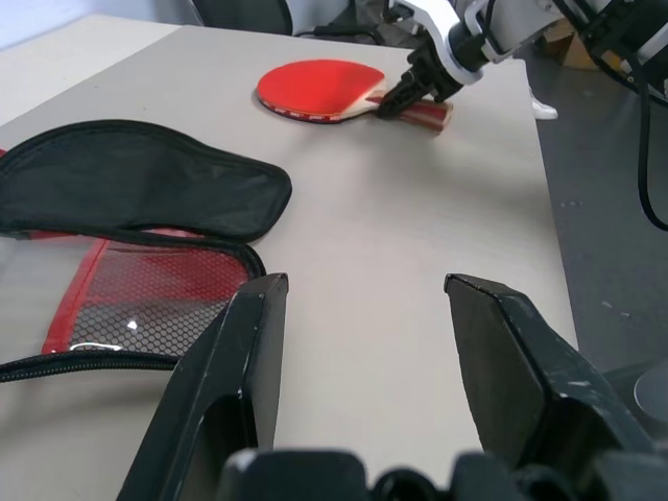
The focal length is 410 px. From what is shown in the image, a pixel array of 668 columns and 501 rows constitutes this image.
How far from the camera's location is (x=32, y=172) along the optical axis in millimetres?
345

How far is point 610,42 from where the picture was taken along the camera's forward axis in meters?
0.274

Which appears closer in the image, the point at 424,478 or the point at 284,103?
the point at 424,478

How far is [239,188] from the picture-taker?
13.86 inches

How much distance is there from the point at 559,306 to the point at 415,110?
0.877 ft

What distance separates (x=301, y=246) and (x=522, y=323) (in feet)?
0.790

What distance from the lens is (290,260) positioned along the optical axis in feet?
0.959

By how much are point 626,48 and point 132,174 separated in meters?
0.391

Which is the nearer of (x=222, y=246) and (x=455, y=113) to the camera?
(x=222, y=246)

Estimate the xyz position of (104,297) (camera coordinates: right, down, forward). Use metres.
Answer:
(-0.139, 0.027, 0.242)

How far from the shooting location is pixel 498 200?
35.6 centimetres

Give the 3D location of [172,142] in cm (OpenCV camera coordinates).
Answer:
(-15.8, -10.6, 39.1)

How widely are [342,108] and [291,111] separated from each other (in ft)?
0.192

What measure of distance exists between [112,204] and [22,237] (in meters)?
0.065

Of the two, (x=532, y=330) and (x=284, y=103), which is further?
(x=284, y=103)

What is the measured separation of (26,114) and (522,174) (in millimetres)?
548

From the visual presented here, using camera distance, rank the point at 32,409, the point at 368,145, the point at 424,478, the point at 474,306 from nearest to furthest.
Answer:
the point at 424,478 → the point at 474,306 → the point at 32,409 → the point at 368,145

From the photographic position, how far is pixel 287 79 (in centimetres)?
53.0

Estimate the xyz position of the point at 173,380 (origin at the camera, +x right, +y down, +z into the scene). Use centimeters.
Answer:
(-2.5, 2.0, 6.3)

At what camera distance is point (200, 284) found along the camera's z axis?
25.7 cm

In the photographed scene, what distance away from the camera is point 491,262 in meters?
0.300

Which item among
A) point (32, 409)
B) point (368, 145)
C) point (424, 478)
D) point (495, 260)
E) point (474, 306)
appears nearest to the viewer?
point (424, 478)

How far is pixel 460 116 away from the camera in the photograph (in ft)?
1.537
